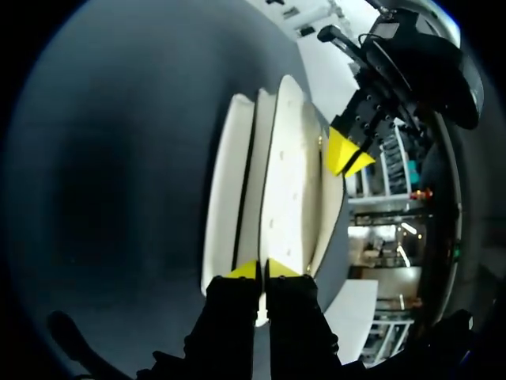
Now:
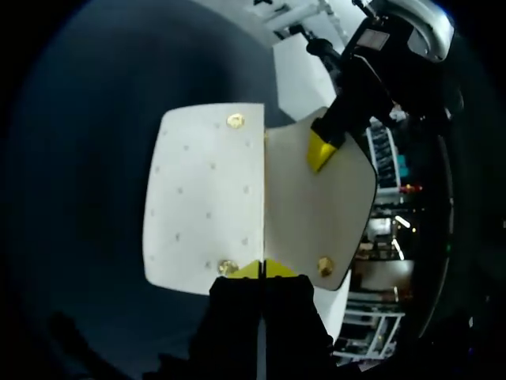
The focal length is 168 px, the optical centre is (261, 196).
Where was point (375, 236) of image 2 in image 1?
[381, 243]
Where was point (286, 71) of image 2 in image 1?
[317, 65]
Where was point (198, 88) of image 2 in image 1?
[236, 59]
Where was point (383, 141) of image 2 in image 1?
[393, 146]
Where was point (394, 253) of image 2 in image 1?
[400, 260]
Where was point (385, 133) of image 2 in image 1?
[395, 138]
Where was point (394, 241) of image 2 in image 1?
[399, 248]
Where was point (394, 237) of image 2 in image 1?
[399, 244]
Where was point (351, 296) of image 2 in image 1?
hidden
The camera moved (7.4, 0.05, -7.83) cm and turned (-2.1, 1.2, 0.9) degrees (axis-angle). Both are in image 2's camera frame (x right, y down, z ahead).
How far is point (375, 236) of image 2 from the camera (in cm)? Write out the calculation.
In image 1: (381, 243)
Lens distortion: too large to triangulate
Depth by eye ≈ 311.4 cm
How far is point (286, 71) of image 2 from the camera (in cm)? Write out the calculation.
In image 1: (317, 65)
Lens distortion: too large to triangulate
Depth by eye ≈ 45.2 cm
